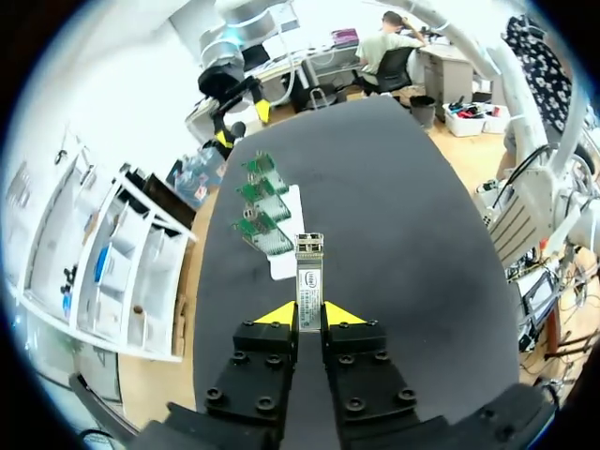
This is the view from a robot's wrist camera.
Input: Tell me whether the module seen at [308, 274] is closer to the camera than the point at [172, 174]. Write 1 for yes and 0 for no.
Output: 1
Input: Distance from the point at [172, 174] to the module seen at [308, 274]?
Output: The distance is about 103.5 inches.
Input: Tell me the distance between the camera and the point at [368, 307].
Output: I'd estimate 11.6 inches.
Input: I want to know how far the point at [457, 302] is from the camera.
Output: Around 9.4 inches.
